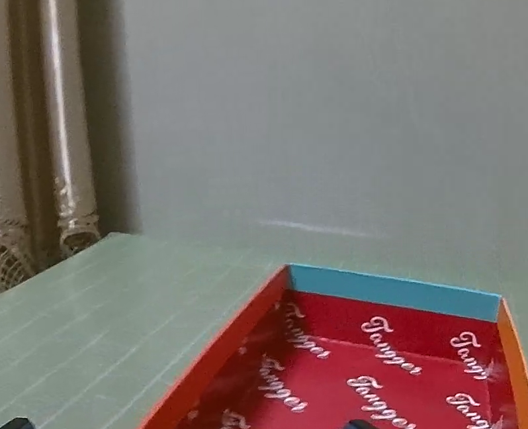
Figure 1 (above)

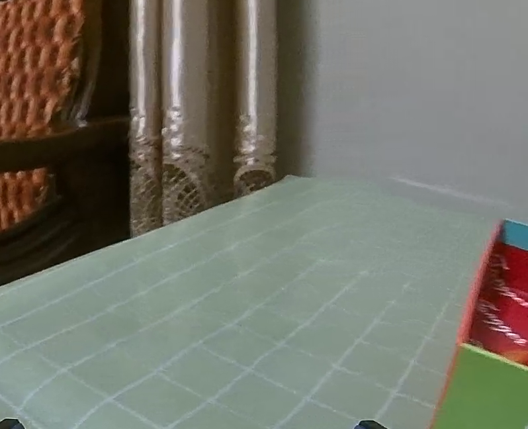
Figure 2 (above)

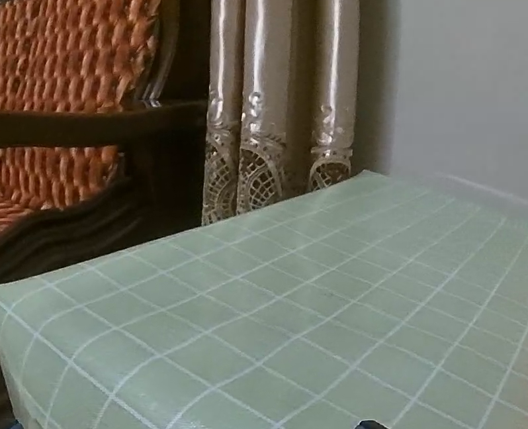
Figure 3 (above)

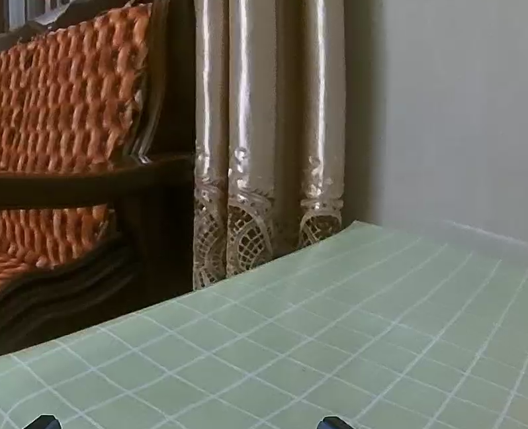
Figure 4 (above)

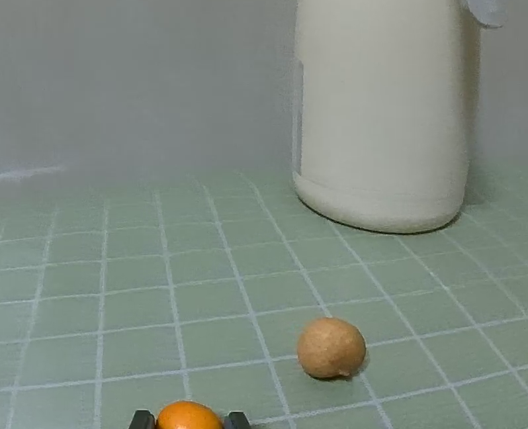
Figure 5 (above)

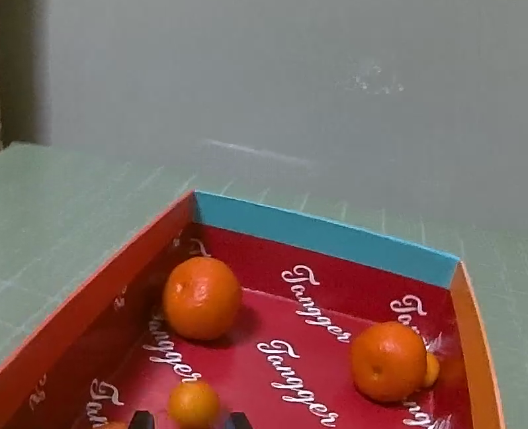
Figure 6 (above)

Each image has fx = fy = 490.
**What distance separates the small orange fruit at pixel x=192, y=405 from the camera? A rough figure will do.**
8 in

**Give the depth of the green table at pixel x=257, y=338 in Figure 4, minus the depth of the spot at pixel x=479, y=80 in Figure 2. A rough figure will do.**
-10 in

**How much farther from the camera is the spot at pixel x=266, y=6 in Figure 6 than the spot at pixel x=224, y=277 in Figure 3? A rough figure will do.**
7 in

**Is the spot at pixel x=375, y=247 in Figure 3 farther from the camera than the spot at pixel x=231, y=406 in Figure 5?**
yes

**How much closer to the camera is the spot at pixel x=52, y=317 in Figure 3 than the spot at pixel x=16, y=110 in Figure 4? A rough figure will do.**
32 in

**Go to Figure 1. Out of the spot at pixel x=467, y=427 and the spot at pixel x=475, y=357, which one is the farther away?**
the spot at pixel x=475, y=357

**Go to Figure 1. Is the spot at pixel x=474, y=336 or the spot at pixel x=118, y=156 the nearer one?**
the spot at pixel x=474, y=336

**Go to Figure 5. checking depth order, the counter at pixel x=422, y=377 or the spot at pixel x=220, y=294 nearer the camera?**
the counter at pixel x=422, y=377

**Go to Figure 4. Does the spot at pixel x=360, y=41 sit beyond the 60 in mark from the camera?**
no

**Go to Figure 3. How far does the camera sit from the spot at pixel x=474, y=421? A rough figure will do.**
9 in

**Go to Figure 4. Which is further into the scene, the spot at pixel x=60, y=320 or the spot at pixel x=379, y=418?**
the spot at pixel x=60, y=320

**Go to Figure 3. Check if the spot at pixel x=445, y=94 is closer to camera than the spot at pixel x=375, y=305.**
no

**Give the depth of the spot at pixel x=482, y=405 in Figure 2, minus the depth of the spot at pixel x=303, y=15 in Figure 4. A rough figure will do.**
-19 in

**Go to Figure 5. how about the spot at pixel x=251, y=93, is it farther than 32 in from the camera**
no

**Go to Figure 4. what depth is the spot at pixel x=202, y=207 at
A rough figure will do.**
28 in

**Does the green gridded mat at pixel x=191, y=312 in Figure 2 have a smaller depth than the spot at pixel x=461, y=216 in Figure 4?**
yes

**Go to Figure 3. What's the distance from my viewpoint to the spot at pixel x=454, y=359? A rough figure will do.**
11 in

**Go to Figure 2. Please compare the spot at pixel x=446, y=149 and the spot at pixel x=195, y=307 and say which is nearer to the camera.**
the spot at pixel x=195, y=307

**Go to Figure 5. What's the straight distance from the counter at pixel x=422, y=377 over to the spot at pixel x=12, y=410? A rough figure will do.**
7 in

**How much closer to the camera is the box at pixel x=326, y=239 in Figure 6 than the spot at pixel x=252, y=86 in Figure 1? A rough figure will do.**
13 in

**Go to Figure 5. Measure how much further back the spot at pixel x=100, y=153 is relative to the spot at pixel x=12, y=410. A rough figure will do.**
9 in

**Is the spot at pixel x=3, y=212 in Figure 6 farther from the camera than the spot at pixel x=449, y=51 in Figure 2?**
no

